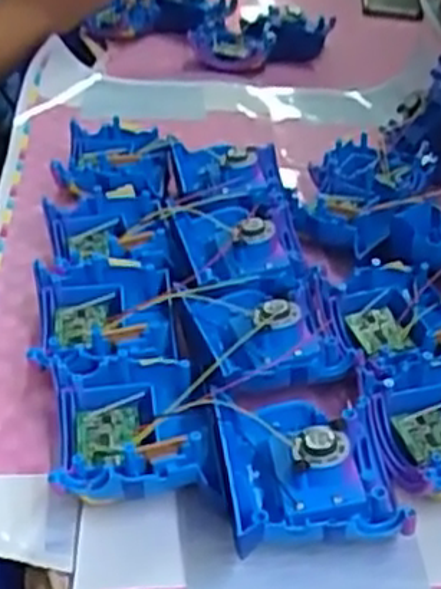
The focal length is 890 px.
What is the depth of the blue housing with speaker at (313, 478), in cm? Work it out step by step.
Endpoints: (230, 511), (413, 511)
Physical size ≈ 8.6 cm
Size in the image = 413 − 230 = 183 px
Depth = focal length × physical size ÷ size in the image = 890 × 8.6 ÷ 183 = 41.8 cm
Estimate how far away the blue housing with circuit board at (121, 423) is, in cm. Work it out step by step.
Endpoints: (58, 430), (209, 430)
Physical size ≈ 7.4 cm
Size in the image = 209 − 58 = 151 px
Depth = focal length × physical size ÷ size in the image = 890 × 7.4 ÷ 151 = 43.6 cm
